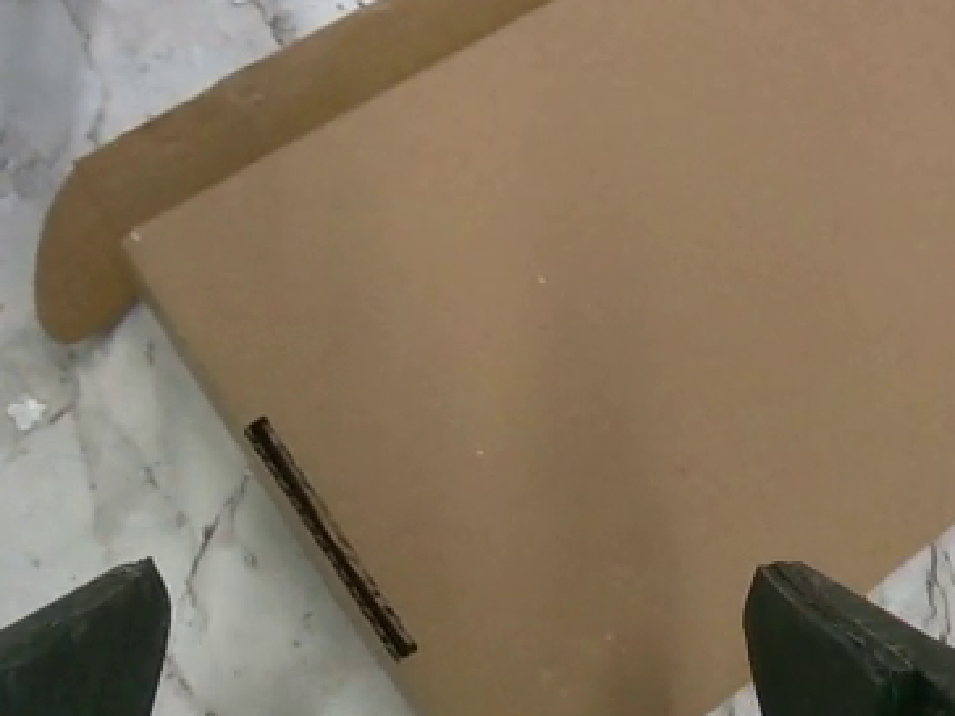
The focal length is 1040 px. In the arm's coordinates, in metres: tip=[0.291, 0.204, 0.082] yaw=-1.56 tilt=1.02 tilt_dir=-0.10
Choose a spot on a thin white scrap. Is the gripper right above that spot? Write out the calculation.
Thin white scrap: pixel (27, 413)
Where the gripper would land: (422, 584)
Gap right in the picture ≈ -0.076 m
Gap up in the picture ≈ 0.035 m
Picture right, in the arm's axes = (cos(yaw), sin(yaw)) = (cos(-1.56), sin(-1.56)) = (0.011, -1.000)
Picture up, in the arm's axes = (-sin(yaw), cos(yaw)) = (1.000, 0.011)
Move = gap right · picture right + gap up · picture up = -0.076 · (0.011, -1.000) + 0.035 · (1.000, 0.011) = (0.034, 0.076) m
New position = tip + move = (0.291, 0.204) + (0.034, 0.076) = (0.325, 0.280) m
Length of the move = √(0.034² + 0.076²) = 0.083 m
Lined up (within 0.02 m)? 0.083 ≥ 0.02, so no
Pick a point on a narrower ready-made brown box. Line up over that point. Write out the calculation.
Narrower ready-made brown box: pixel (691, 242)
Where the gripper would land: (422, 584)
Gap right in the picture ≈ 0.052 m
Gap up in the picture ≈ 0.065 m
Picture right, in the arm's axes = (cos(yaw), sin(yaw)) = (cos(-1.56), sin(-1.56)) = (0.011, -1.000)
Picture up, in the arm's axes = (-sin(yaw), cos(yaw)) = (1.000, 0.011)
Move = gap right · picture right + gap up · picture up = 0.052 · (0.011, -1.000) + 0.065 · (1.000, 0.011) = (0.066, -0.051) m
New position = tip + move = (0.291, 0.204) + (0.066, -0.051) = (0.357, 0.153) m
Length of the move = √(0.066² + (-0.051)²) = 0.083 m
Lined up to begin with (within 0.02 m)? 0.083 ≥ 0.02, so no
